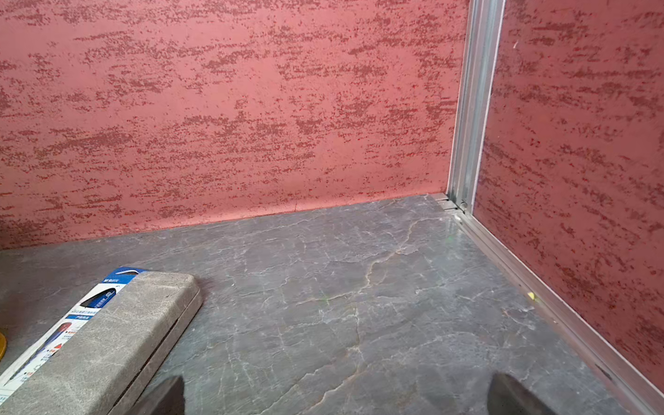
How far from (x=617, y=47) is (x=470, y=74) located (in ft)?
0.62

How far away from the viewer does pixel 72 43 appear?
378 millimetres

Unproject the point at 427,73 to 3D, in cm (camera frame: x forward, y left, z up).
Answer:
(46.2, -13.9, 18.0)

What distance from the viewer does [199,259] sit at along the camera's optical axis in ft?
1.28

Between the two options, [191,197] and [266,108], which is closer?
[266,108]

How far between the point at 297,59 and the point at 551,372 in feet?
1.36

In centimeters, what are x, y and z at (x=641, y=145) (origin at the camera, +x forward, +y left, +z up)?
(26.7, -26.2, 4.9)

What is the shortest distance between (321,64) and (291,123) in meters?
0.09

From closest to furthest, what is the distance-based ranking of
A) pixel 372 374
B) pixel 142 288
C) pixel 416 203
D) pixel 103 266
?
pixel 372 374
pixel 142 288
pixel 103 266
pixel 416 203

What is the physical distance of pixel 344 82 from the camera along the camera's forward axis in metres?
0.45

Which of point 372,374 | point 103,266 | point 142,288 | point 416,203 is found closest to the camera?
point 372,374

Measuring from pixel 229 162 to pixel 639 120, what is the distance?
0.46 meters

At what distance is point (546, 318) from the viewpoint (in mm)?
283

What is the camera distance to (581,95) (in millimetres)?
317

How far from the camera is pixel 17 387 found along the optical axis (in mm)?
232

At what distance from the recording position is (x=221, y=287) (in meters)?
0.34

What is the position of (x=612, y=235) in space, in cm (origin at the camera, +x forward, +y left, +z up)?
(30.0, -26.8, -2.5)

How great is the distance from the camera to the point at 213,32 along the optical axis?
0.40 m

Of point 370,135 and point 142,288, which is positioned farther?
point 370,135

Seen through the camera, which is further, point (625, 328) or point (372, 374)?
point (625, 328)

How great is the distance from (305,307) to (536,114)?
34.0 centimetres

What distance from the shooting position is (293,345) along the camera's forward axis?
270 millimetres

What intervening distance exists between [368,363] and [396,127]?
0.34 meters
